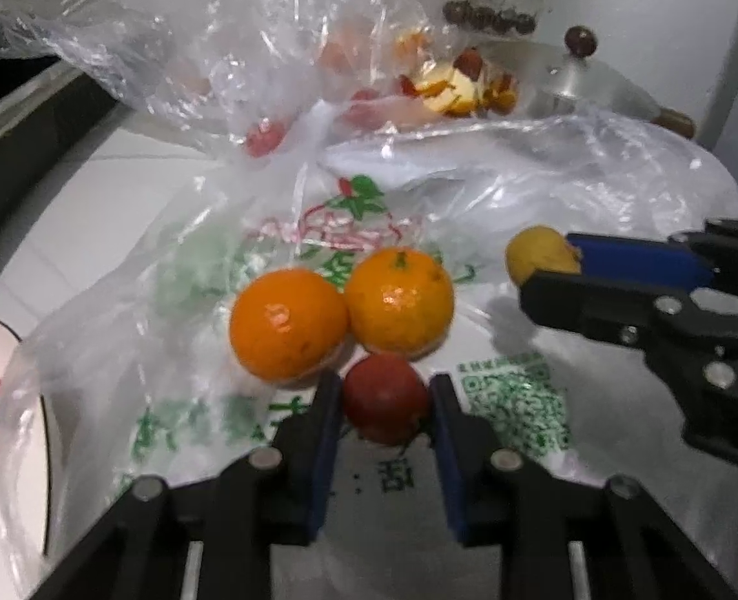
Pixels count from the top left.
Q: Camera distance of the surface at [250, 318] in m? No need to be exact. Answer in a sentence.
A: From where the picture was taken, the surface at [250, 318] is about 0.13 m away.
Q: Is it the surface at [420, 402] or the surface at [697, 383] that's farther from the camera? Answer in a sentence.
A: Looking at the surface at [420, 402] and the surface at [697, 383], the one further back is the surface at [420, 402].
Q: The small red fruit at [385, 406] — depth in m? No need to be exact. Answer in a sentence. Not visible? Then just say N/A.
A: The small red fruit at [385, 406] is at a depth of 0.11 m.
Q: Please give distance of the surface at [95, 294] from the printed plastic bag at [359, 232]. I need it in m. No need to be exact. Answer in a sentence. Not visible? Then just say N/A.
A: Between the surface at [95, 294] and the printed plastic bag at [359, 232], the distance is 0.12 m.
